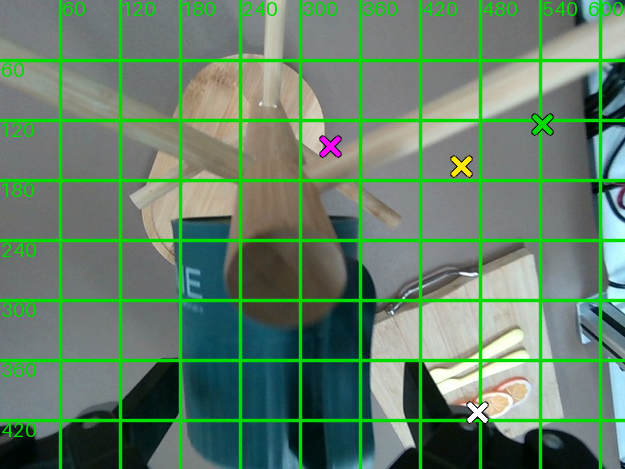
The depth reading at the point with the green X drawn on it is 15 inches.
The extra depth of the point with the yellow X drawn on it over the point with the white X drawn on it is 10 inches.
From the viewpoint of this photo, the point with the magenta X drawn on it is 14 inches away.
